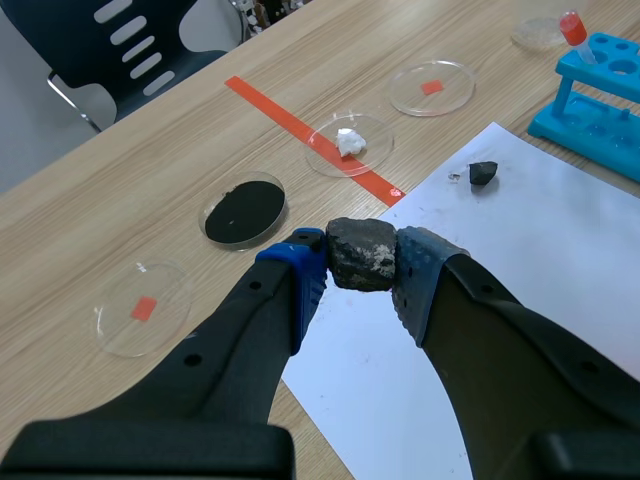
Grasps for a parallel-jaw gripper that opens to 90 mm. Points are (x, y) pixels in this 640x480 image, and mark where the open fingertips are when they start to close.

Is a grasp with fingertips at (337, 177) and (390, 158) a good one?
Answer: No

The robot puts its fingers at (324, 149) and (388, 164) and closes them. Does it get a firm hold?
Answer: No

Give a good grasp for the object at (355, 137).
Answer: [[327, 149], [375, 138]]

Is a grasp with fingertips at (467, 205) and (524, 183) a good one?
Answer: No

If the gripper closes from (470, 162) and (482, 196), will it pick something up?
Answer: Yes

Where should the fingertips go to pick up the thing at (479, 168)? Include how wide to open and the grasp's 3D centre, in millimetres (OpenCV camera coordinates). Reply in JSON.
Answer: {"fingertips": [[441, 184], [524, 173]], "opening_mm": 70, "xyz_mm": [139, -60, 341]}

